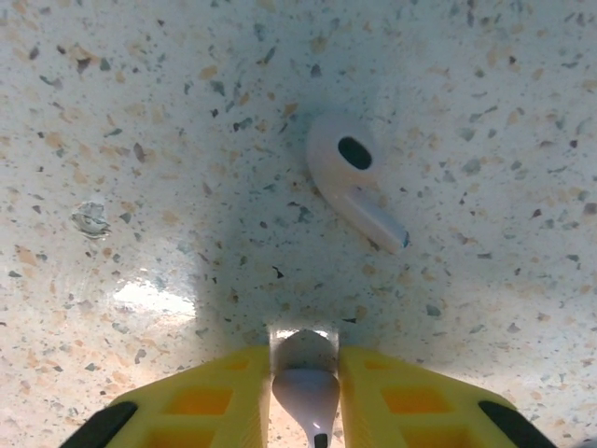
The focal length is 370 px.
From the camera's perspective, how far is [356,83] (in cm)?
7.0

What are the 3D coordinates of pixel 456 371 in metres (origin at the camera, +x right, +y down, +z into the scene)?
(0.041, 0.037, 0.094)

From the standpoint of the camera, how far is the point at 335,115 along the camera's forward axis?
0.07m

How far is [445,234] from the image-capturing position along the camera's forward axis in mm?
81

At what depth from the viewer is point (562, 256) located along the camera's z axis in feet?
0.27

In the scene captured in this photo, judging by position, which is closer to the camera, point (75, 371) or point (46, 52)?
point (46, 52)

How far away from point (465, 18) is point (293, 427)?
0.345ft

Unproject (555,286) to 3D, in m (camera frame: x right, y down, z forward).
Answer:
(0.061, 0.014, 0.086)

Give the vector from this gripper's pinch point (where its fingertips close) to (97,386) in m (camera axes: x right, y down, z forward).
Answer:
(-0.055, 0.008, 0.003)

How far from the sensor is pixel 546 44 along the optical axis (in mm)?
68

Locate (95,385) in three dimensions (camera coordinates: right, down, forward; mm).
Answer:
(-54, 42, 96)

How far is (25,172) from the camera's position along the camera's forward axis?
0.08 m

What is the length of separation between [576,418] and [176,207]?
12.0 centimetres

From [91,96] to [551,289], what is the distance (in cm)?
11.0

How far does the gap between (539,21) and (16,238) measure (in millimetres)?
116

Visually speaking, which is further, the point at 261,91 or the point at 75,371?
the point at 75,371

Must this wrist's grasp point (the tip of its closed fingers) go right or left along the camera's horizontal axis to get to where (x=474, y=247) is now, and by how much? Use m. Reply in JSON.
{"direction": "right", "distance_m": 0.038}

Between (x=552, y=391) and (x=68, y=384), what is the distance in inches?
5.08

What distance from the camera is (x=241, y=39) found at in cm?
6.8

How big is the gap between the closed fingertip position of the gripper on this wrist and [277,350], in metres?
0.008

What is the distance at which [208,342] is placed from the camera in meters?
0.09

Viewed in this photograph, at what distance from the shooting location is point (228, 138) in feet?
0.24
